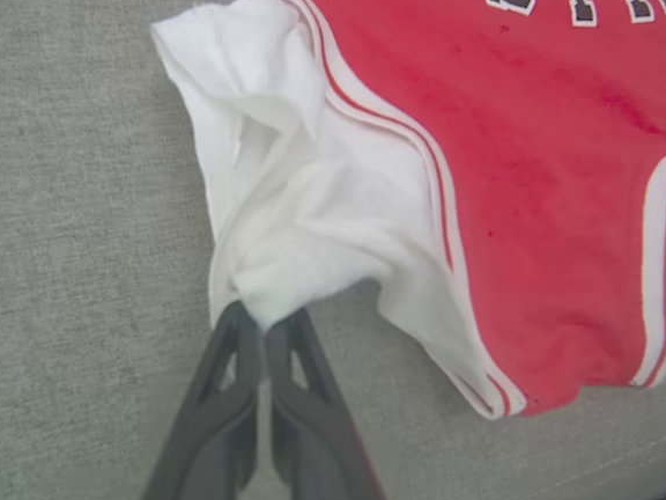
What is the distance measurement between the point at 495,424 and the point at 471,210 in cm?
7.3

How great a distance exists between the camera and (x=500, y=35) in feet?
0.770

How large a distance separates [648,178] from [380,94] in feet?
0.362

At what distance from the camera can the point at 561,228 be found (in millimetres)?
210

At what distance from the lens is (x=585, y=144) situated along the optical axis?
0.232m

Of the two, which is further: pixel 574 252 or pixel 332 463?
pixel 574 252

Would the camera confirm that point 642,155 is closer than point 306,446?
No

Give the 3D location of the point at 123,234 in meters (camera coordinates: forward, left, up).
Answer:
(0.161, 0.061, 0.005)

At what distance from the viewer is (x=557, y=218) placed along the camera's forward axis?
21.3cm

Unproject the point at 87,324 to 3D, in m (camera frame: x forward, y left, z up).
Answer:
(0.151, 0.068, -0.021)

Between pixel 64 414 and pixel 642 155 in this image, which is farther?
pixel 642 155

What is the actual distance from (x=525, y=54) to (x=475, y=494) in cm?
16.8

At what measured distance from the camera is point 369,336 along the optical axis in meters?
0.178

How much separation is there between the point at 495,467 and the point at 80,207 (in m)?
0.155

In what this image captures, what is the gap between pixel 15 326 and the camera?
14.4 cm

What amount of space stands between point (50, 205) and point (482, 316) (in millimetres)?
136

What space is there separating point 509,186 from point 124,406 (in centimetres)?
15.1

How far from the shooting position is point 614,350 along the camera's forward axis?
200 millimetres

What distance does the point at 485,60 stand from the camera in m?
0.227

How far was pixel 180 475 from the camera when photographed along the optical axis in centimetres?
6.6

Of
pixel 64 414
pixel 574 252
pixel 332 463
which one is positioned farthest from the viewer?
pixel 574 252

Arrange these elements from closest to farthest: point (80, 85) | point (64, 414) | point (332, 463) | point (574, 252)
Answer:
point (332, 463), point (64, 414), point (80, 85), point (574, 252)

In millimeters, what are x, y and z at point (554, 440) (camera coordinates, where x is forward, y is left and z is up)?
(200, -76, -66)
